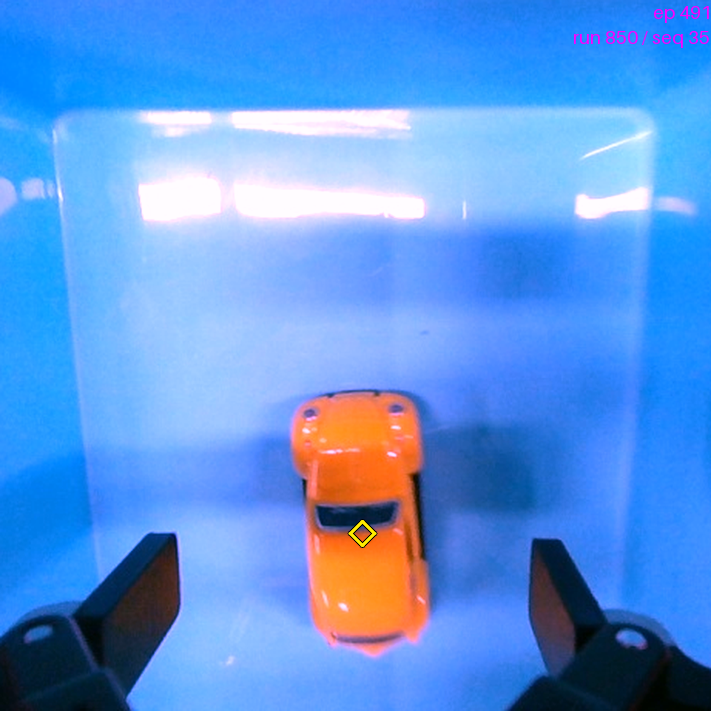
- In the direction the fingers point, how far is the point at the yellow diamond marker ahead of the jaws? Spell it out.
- five centimetres
